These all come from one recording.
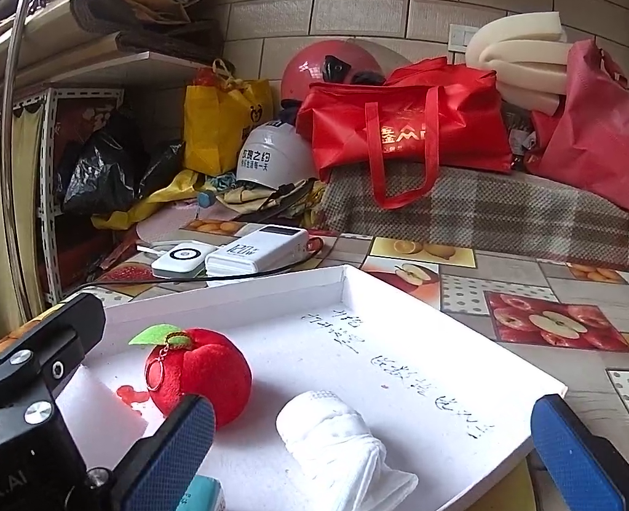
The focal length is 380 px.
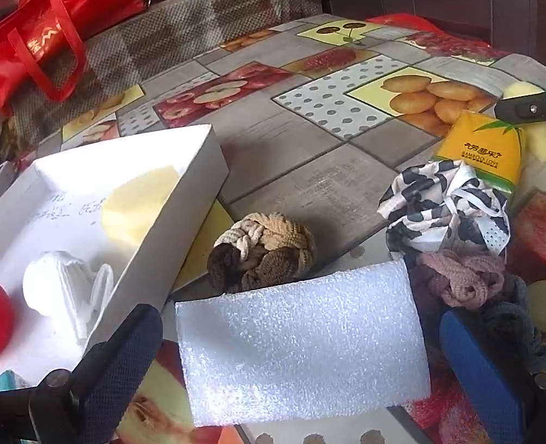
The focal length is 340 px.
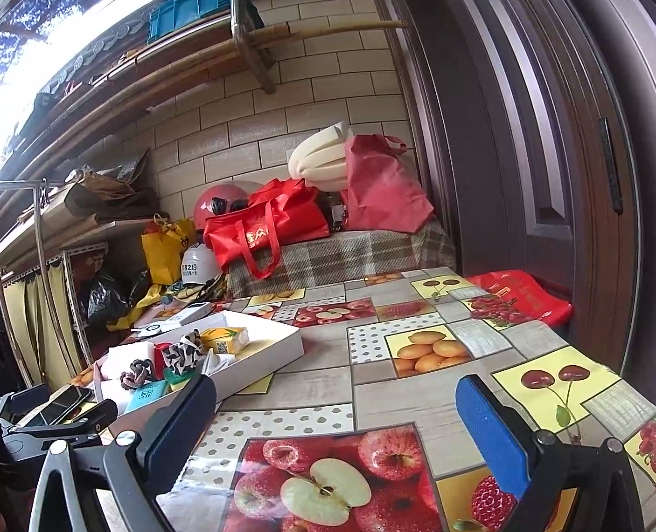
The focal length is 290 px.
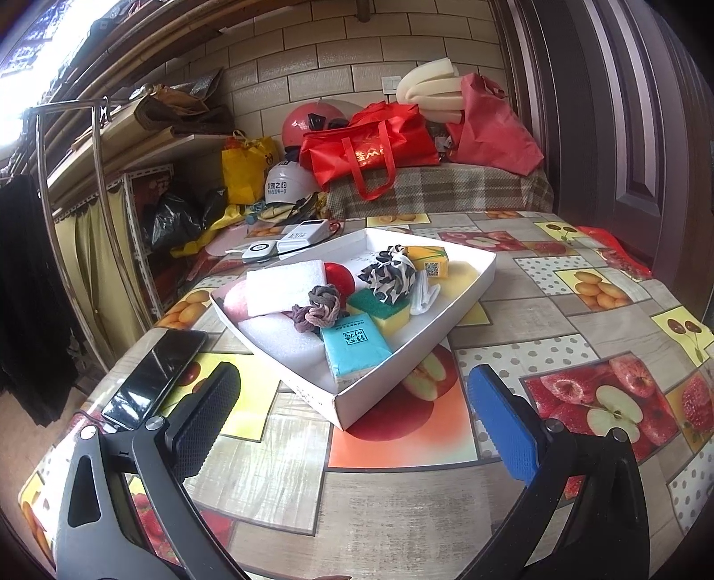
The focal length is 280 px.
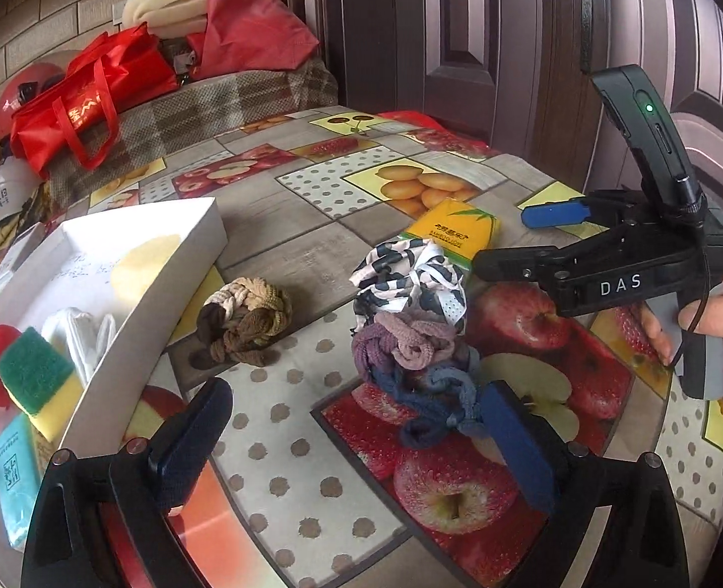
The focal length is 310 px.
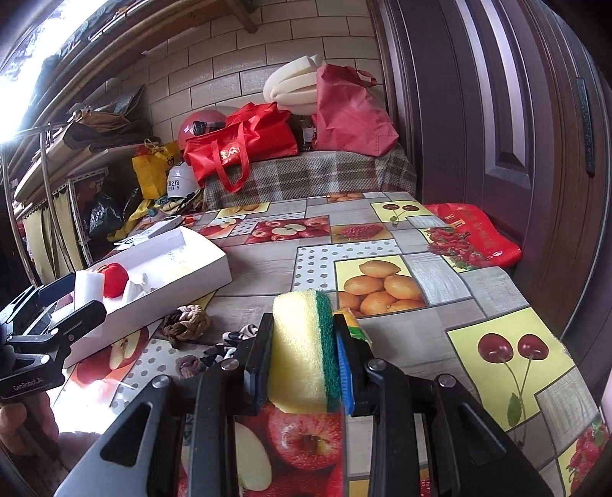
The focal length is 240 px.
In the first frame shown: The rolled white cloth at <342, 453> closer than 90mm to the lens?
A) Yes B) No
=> B)
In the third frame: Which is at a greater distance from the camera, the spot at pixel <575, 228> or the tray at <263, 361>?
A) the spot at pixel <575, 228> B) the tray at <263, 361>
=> A)
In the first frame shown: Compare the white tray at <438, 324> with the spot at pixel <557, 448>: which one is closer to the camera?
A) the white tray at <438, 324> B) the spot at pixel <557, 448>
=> B)
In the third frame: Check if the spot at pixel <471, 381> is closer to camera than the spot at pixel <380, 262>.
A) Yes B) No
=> A)
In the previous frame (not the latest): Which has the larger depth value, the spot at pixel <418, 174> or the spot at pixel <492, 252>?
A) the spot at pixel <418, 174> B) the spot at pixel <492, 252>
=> A)
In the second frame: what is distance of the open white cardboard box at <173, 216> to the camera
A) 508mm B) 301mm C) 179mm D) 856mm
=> C)
